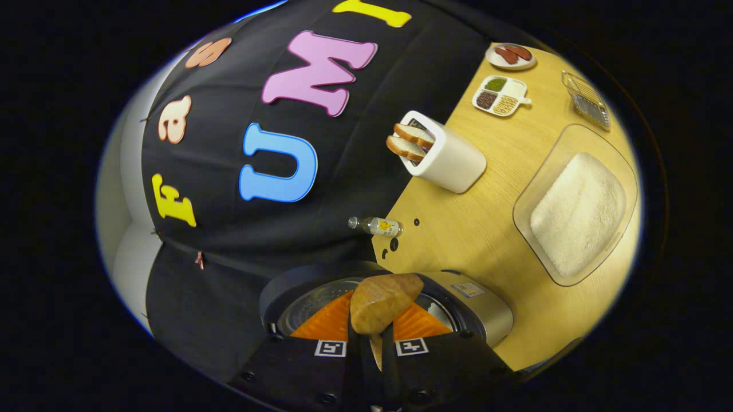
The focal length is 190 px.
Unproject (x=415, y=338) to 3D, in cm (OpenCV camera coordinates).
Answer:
(2.4, 7.3, 6.8)

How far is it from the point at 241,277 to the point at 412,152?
1083mm

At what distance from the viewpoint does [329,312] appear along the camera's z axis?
0.323 ft

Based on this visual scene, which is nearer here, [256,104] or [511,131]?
[511,131]

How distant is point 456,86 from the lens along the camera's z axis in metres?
0.471

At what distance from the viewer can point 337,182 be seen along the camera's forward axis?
622 millimetres

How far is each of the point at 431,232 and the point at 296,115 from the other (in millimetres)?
570

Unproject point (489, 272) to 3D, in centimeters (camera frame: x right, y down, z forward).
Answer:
(26.3, 15.1, 30.8)

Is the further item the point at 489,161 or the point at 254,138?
the point at 254,138

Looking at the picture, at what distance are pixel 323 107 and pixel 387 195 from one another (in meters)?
0.432

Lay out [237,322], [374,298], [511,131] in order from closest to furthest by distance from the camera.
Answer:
[374,298] → [511,131] → [237,322]

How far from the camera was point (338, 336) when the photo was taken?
0.072 meters

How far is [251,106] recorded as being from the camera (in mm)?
391

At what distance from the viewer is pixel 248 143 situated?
456mm

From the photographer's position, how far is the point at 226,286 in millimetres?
801

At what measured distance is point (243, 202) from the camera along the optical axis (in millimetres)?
600

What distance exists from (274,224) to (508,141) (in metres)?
0.850

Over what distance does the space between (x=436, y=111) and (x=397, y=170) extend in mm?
298

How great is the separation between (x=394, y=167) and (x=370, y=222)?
0.803 feet

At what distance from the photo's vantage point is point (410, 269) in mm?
558

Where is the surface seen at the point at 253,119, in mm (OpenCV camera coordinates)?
(-355, -322, 420)

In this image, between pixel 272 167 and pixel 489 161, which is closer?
pixel 489 161

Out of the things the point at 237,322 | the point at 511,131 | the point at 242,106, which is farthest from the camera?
the point at 237,322
